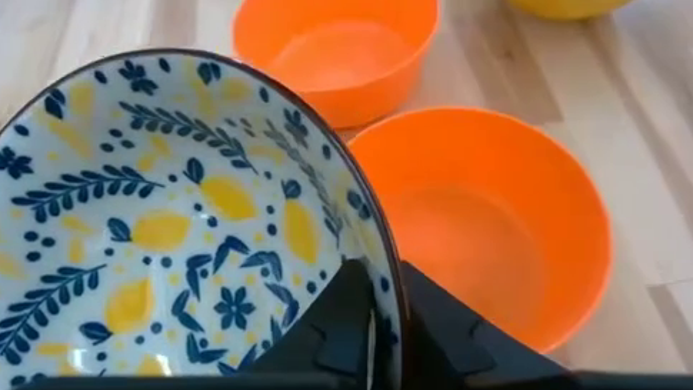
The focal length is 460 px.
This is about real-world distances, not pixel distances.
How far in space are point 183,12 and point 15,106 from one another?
141mm

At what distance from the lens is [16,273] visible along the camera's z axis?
0.13 m

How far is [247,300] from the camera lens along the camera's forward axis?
13.3cm

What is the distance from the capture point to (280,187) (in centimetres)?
12.4

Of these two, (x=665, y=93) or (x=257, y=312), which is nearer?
(x=257, y=312)

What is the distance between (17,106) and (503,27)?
34.5 centimetres

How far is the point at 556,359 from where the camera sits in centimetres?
19.8

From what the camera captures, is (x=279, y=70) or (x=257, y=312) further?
(x=279, y=70)

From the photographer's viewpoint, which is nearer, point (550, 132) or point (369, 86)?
point (369, 86)

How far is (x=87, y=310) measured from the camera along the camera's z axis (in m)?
0.14

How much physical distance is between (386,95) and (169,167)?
148 mm

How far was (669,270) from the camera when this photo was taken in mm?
212

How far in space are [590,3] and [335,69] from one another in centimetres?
15.2

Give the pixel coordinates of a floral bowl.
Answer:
(155, 252)

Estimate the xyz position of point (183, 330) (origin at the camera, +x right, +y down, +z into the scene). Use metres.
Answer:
(-0.049, 0.041, 0.137)

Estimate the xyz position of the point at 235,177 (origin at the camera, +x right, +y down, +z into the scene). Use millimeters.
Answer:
(-31, -5, 130)

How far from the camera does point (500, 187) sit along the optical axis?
0.23m

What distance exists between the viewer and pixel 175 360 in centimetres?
13.5
